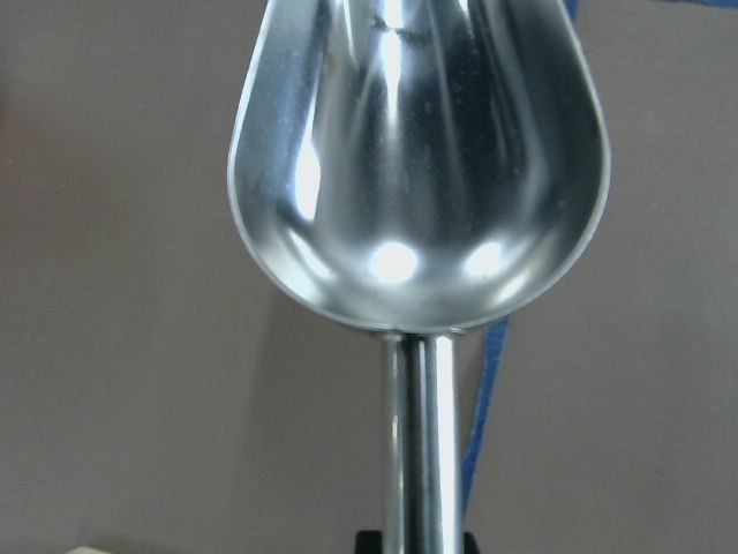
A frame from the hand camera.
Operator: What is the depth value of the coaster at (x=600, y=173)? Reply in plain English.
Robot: I don't see a coaster.
Operator: Which has the larger distance to the camera, pixel (x=683, y=276) or the steel scoop at (x=421, y=161)? Reply in plain English.
Robot: Of pixel (x=683, y=276) and the steel scoop at (x=421, y=161), the one sitting further away is pixel (x=683, y=276).
